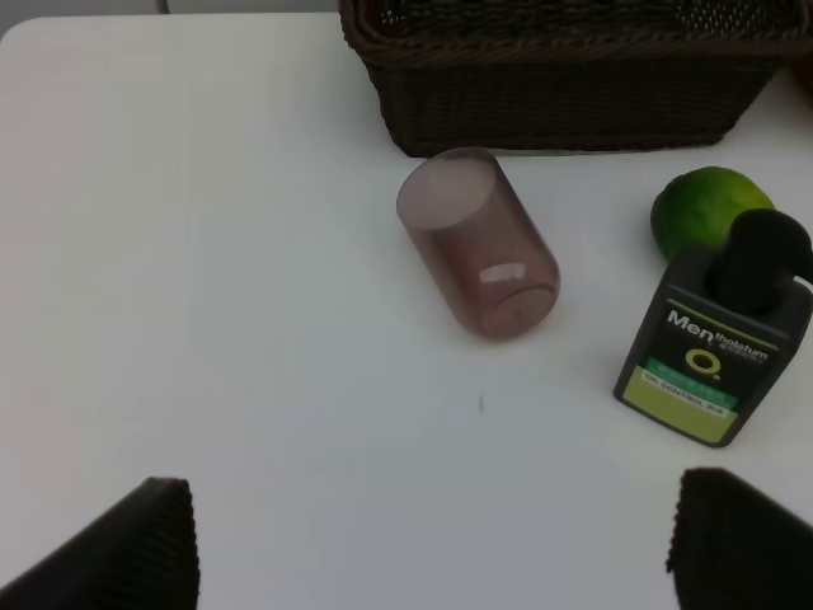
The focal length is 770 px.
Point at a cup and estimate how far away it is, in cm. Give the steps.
Position in the image: (479, 243)
Opposite edges: (430, 160), (530, 330)
Span in pixels = sqrt((530 - 430)**2 + (330 - 160)**2) = 197 px
Actual span ~ 11.2 cm
Depth = focal length * actual span / span in pixels = 770 * 11.2 / 197 = 43.8 cm
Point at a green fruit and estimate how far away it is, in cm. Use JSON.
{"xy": [708, 207], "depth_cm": 44.0}
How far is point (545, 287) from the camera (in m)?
0.405
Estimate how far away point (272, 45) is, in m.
0.604
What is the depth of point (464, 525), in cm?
38.1
